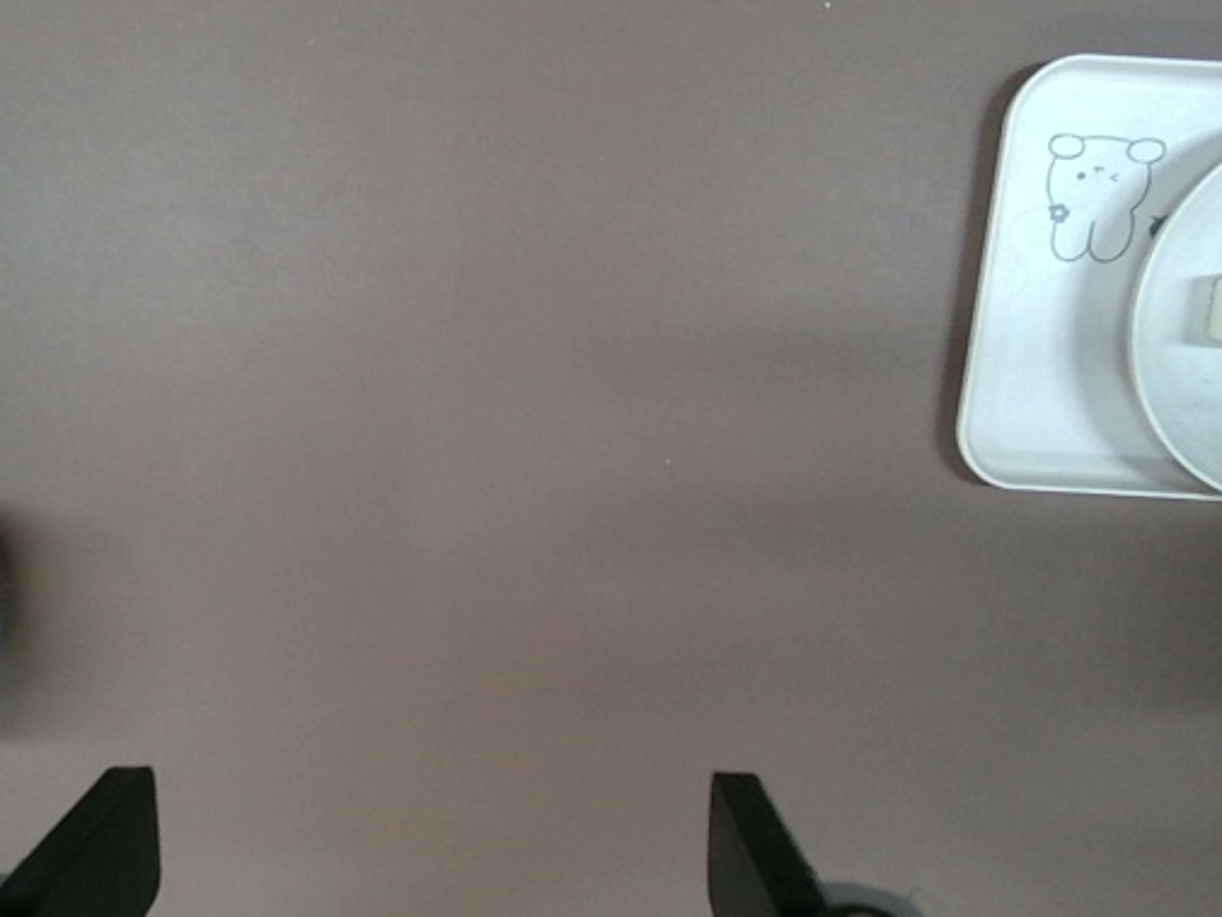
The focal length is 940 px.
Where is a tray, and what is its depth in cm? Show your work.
Pixel: (1065, 342)
Edge pixels: (1090, 492), (1125, 55)
Apparent size = √((1125 - 1090)² + (492 - 55)²) = 438 px
Actual size ≈ 22.5 cm
Depth = focal length · actual size / apparent size = 940 · 22.5 / 438 = 48.3 cm
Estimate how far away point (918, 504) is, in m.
0.52
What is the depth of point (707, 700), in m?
0.54
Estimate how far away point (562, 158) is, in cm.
48.0
